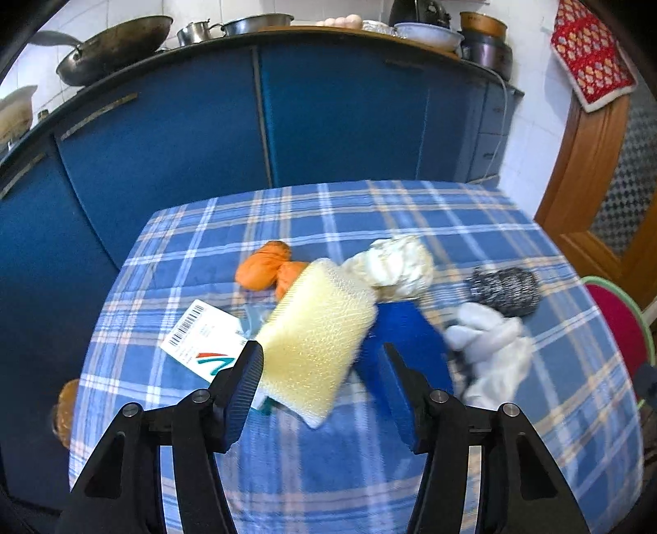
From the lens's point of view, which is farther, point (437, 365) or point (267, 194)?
point (267, 194)

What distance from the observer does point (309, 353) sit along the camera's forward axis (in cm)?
12.8

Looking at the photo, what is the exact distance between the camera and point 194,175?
15.56 inches

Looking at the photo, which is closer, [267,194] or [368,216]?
[368,216]

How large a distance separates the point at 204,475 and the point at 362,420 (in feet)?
0.377

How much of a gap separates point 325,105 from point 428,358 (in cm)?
50.7

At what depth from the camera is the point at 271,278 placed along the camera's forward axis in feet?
0.638

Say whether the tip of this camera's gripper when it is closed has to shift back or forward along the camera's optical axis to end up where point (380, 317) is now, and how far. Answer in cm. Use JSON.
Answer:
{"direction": "forward", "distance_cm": 2.5}

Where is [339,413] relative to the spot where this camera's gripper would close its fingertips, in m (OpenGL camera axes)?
(0.010, -0.047, -0.011)

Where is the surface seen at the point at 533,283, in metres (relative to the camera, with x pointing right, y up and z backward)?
(0.173, -0.002, -0.156)

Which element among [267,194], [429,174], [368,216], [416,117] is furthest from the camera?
[429,174]

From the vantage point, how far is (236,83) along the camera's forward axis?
0.319m

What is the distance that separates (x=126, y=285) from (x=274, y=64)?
42.4cm

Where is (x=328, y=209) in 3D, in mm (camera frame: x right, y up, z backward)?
(7, 83, -286)

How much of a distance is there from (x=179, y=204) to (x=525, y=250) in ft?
1.837

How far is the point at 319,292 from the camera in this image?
0.142 m

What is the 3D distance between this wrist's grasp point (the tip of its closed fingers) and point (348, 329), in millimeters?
17

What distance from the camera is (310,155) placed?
0.499 meters

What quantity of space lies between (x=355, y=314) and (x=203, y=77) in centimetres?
43.6

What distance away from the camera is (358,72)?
0.403 meters

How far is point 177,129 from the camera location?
320 millimetres

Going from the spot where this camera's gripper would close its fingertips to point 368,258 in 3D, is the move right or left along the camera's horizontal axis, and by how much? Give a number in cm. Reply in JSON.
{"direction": "right", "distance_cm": 2.9}

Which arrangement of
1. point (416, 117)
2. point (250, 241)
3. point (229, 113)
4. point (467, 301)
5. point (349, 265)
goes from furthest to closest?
point (416, 117) → point (229, 113) → point (250, 241) → point (467, 301) → point (349, 265)

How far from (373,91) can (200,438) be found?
0.640 m

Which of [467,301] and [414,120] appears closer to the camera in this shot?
[467,301]

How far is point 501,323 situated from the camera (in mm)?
123

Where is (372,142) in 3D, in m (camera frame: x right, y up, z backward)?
(0.122, 0.343, -0.557)
